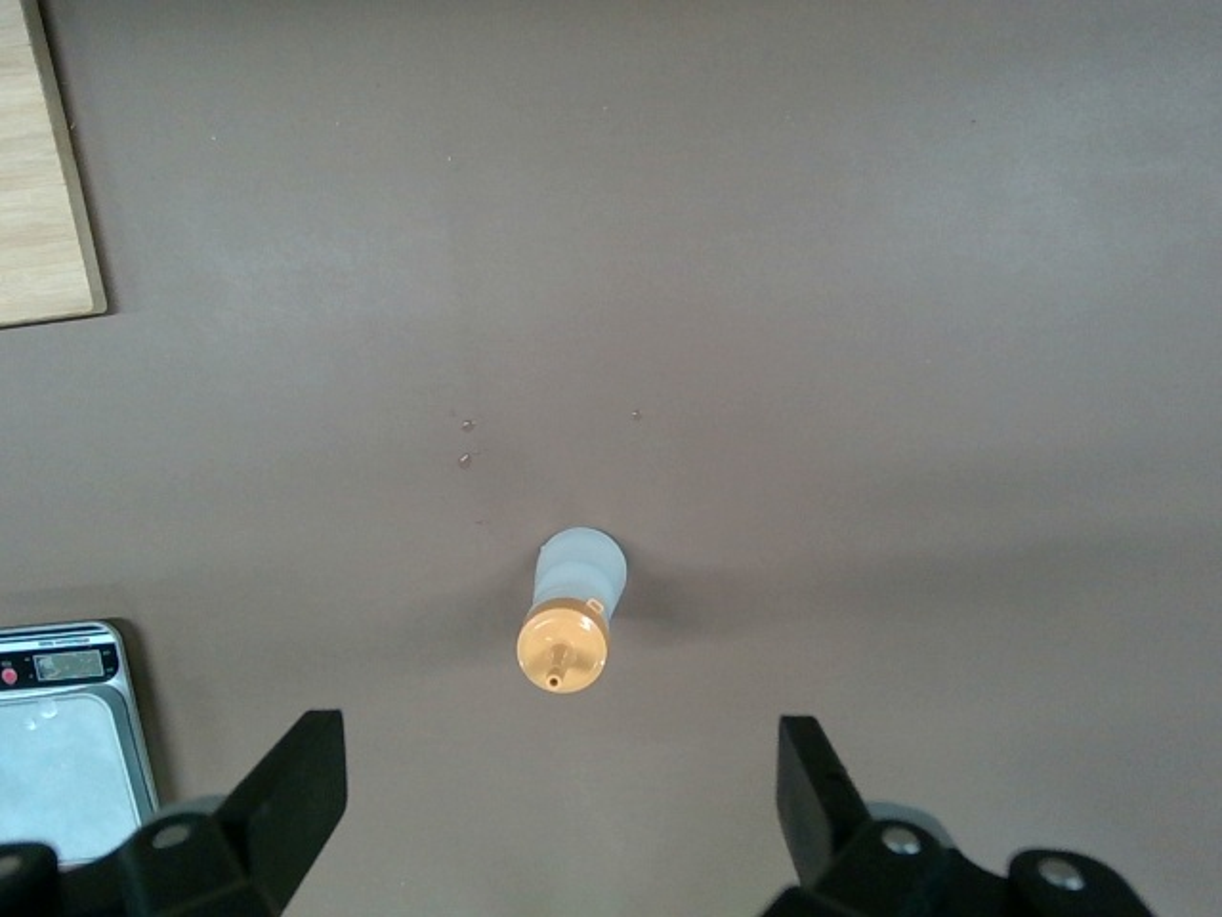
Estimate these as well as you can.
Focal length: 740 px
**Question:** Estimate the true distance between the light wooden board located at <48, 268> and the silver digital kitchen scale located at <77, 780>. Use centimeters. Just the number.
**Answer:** 40.3

